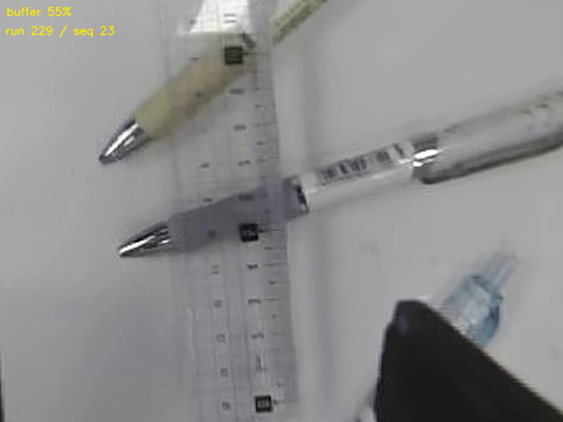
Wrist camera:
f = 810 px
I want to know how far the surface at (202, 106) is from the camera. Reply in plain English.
Depth: 22.1 cm.
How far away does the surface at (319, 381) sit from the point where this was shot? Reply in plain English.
Depth: 24.8 cm.
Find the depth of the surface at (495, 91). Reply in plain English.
I'd estimate 23.9 cm.
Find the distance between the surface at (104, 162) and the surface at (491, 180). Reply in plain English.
Around 11.2 cm, point to point.
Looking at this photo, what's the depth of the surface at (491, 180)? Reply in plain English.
Estimated at 24.3 cm.
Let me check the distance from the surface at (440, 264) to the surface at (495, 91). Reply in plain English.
The distance is about 5.3 cm.
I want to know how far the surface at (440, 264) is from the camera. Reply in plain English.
It's about 24.6 cm away.
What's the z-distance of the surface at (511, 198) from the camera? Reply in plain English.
Maybe 24.5 cm.
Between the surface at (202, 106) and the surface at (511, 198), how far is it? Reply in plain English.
About 9.4 cm, straight-line.
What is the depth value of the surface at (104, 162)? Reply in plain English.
The surface at (104, 162) sits about 22.8 cm away.
